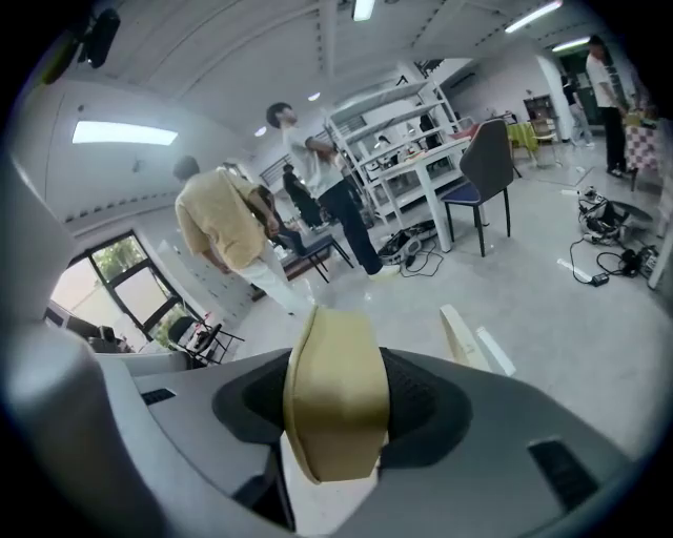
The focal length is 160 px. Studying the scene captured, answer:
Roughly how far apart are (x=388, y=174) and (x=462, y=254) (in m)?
0.91

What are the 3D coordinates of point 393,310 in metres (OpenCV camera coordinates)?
(0.364, 0.249, 0.990)

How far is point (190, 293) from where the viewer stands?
6.771 ft

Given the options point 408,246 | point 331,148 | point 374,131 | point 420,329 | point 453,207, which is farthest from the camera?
point 374,131

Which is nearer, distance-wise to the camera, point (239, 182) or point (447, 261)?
point (239, 182)

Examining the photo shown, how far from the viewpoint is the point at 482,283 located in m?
0.73

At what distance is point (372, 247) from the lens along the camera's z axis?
4.181ft

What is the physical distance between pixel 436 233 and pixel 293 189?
2.97 m

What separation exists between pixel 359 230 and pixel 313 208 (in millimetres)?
2581

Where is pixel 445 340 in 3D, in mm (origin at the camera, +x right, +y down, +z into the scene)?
(512, 328, 640)

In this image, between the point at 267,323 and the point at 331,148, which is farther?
the point at 267,323

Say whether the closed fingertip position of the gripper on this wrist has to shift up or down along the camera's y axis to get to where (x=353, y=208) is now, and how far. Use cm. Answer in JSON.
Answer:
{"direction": "up", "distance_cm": 53.8}

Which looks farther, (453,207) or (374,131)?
(374,131)

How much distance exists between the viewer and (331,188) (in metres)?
1.08

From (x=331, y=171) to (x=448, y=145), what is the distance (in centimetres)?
85.4

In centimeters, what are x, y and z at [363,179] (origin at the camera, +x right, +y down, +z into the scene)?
(36.6, -134.2, 208.4)

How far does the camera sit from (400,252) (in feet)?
4.31

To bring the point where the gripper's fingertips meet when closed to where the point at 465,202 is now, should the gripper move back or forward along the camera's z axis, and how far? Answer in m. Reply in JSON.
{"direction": "forward", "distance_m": 0.643}

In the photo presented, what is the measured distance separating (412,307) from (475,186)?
0.78 metres

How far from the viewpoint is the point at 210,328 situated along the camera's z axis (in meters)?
1.62

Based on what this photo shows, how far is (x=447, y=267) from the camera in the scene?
0.99 metres

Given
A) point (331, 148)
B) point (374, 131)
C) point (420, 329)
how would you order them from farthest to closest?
point (374, 131) → point (331, 148) → point (420, 329)

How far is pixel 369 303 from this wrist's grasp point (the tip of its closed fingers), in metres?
1.12

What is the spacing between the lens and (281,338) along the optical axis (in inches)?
55.91

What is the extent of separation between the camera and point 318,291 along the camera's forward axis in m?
1.82

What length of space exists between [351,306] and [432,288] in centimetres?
62.4

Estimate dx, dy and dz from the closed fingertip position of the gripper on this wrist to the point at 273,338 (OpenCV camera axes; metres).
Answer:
(-0.643, 0.626, 1.383)
